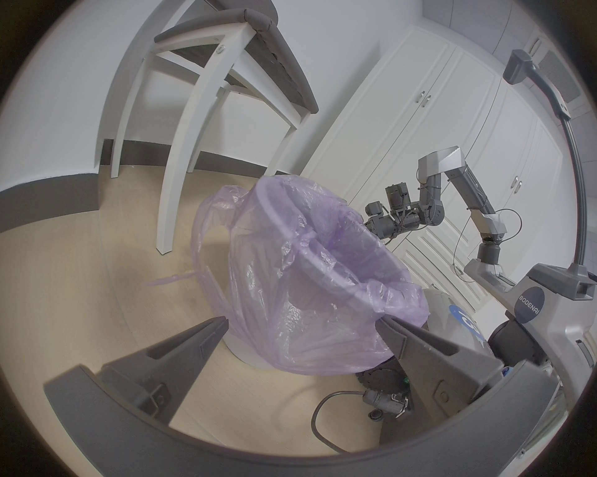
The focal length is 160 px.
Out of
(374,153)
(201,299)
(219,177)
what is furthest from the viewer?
(374,153)

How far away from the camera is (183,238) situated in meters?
0.341

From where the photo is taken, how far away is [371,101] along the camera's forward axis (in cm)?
75.7

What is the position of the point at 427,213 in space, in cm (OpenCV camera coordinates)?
(33.0, -6.6, 33.9)

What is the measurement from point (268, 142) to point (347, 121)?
0.522 m

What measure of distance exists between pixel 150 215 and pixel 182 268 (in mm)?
189

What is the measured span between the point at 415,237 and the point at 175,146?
1088mm

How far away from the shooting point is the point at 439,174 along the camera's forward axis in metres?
0.306

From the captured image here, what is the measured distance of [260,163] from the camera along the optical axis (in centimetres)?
98.8

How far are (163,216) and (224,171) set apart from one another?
2.252ft

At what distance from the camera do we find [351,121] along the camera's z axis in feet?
2.786

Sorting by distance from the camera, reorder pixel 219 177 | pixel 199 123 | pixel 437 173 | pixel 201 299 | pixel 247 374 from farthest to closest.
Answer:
pixel 219 177 → pixel 437 173 → pixel 201 299 → pixel 247 374 → pixel 199 123

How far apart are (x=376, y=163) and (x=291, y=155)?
0.627 m

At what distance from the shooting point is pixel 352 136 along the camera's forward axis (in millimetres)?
870

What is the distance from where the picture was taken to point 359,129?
84.1 centimetres

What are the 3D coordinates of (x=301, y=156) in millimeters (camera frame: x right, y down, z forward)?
(29, -695, 1258)

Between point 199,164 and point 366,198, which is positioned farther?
point 366,198

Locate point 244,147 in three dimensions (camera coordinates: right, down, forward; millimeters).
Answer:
(-300, -518, 802)

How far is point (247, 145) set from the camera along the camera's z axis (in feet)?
2.654

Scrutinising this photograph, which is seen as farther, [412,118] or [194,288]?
[412,118]

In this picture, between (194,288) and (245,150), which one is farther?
(245,150)

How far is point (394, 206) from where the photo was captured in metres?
0.371

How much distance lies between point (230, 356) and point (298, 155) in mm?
1333
